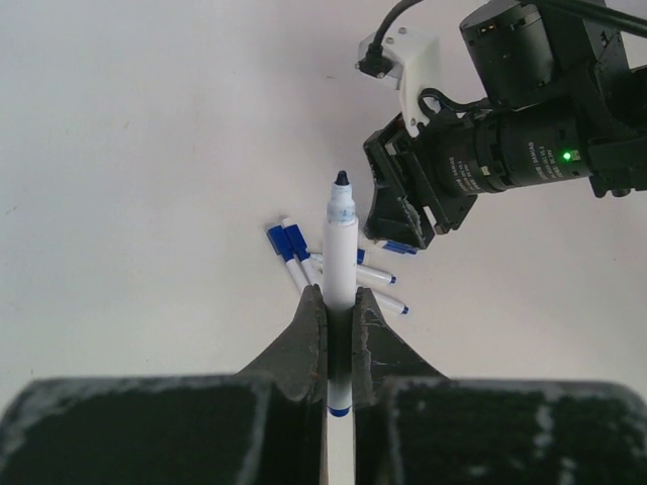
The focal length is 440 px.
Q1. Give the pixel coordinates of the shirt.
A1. Shirt not visible

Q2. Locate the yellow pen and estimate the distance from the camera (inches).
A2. Not in the image

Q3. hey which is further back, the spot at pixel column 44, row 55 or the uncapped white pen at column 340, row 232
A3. The spot at pixel column 44, row 55

